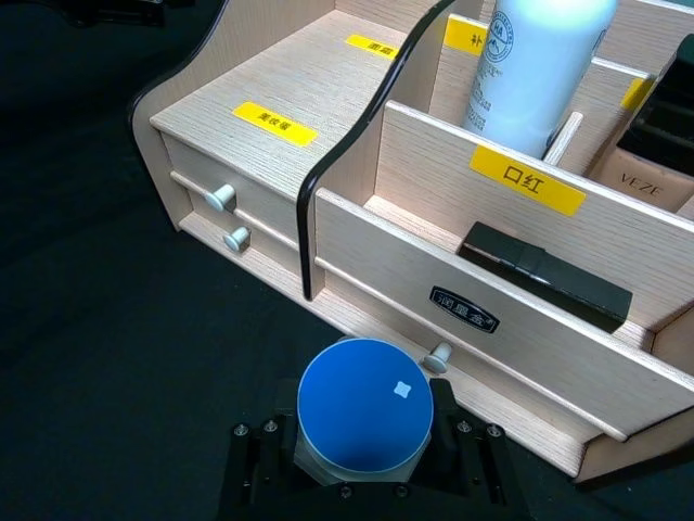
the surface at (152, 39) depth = 0.44m
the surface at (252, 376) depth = 0.23m
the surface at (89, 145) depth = 0.34m
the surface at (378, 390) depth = 0.15m
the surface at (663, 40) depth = 0.22m
